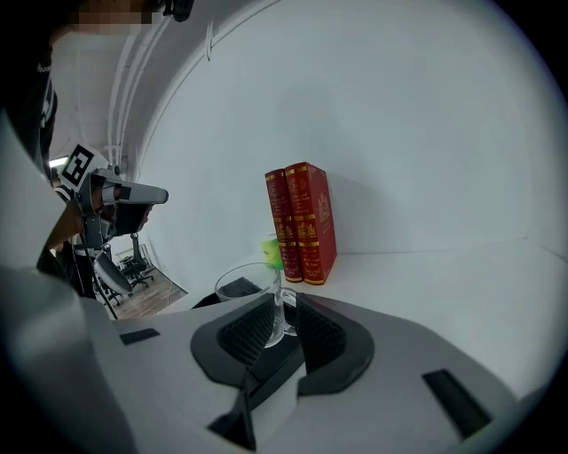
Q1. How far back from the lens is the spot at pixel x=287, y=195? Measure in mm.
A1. 277 mm.

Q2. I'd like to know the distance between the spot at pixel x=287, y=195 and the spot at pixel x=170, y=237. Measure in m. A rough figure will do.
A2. They're about 1.55 m apart.

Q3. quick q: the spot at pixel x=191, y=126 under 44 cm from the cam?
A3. No.

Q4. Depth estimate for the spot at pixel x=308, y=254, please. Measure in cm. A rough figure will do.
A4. It's about 29 cm away.

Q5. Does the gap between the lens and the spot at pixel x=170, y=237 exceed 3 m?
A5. No.

